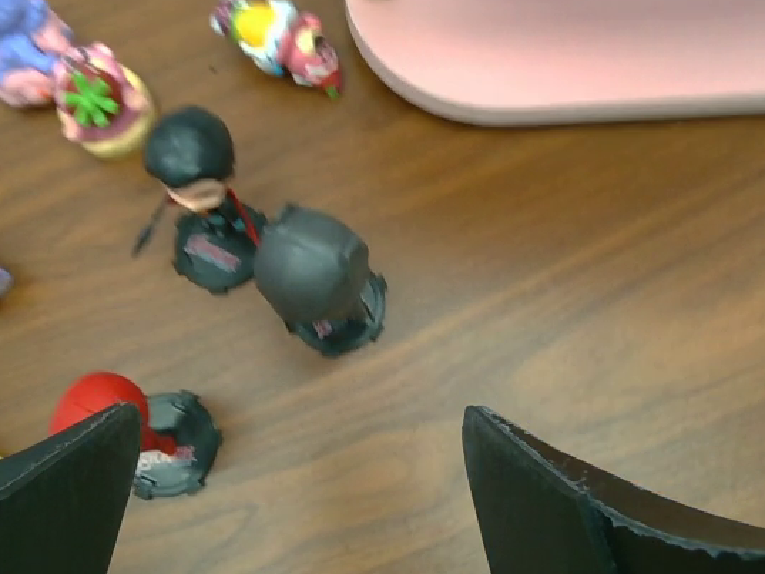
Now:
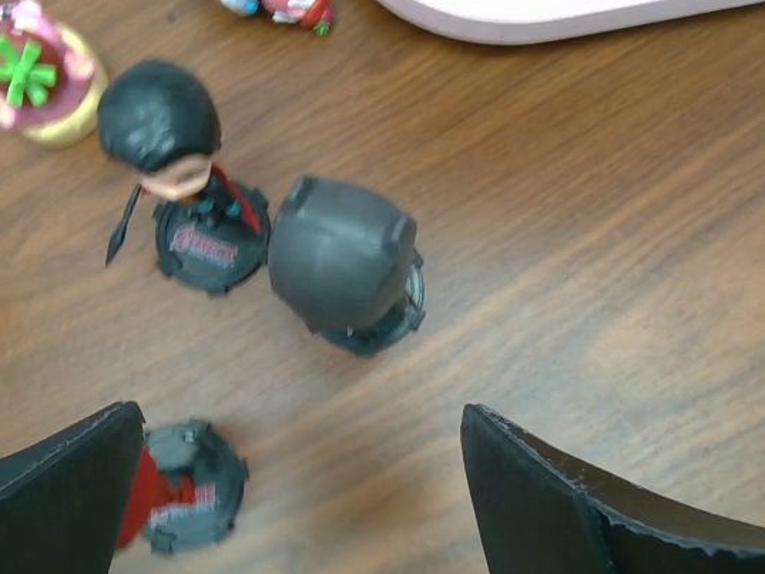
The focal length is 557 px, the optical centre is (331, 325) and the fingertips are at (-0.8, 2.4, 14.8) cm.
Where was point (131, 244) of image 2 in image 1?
[154, 243]
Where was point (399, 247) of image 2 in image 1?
[349, 263]
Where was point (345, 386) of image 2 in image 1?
[311, 379]
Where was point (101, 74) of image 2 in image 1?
[151, 107]
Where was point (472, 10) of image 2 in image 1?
[450, 94]
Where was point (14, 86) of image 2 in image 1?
[81, 108]
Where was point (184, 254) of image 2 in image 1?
[196, 256]
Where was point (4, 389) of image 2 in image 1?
[35, 348]
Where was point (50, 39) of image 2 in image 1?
[115, 76]
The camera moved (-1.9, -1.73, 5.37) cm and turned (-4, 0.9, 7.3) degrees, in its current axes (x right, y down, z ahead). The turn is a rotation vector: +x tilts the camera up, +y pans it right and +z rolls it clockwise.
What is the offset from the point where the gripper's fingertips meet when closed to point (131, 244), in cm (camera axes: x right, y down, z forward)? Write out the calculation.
Match in image 1: (154, 243)
Lens distortion: small
Without the rotation = (154, 243) rotated by (4, -0.9, -7.3) degrees = (131, 227)
Shift in y = 227 - 244 = -17 px
Pixels from centre = 227 - 325 = -98 px
Depth = (focal length × move down - pixels from centre × move ahead) / shift = (557 × (-1.73) - (-98) × 5.37) / (-17) = (-963.61 - (-526.26)) / (-17) = -437.35 / (-17) = 25.7 cm
Right of the camera = (x - centre x) × depth / focal length = (131 - 331) × 25.7 / 557 = -9.2 cm
Down from the camera = (y - centre y) × depth / focal length = (244 - 325) × 25.7 / 557 = -3.7 cm
From the fingertips = (right, down, depth) - fingertips = (-9.2, -3.7, 25.7) - (-0.8, 2.4, 14.8) = (-8.4, -6.1, 10.9) cm
Between the fingers? no
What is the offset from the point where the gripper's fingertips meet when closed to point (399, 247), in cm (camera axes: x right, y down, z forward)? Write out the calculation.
Match in image 1: (349, 263)
Lens distortion: small
Without the rotation = (349, 263) rotated by (4, -0.9, -7.3) degrees = (330, 222)
Shift in x = 330 - 399 = -69 px
Pixels from centre = 330 - 331 = -1 px
Depth = (focal length × move right - pixels from centre × move ahead) / shift = (557 × (-1.9) - (-1) × 5.37) / (-69) = (-1058.3 - (-5.37)) / (-69) = -1052.93 / (-69) = 15.3 cm
Right of the camera = (x - centre x) × depth / focal length = (399 - 331) × 15.3 / 557 = 1.9 cm
Down from the camera = (y - centre y) × depth / focal length = (247 - 325) × 15.3 / 557 = -2.1 cm
From the fingertips = (right, down, depth) - fingertips = (1.9, -2.1, 15.3) - (-0.8, 2.4, 14.8) = (2.7, -4.5, 0.5) cm
Between the fingers? no
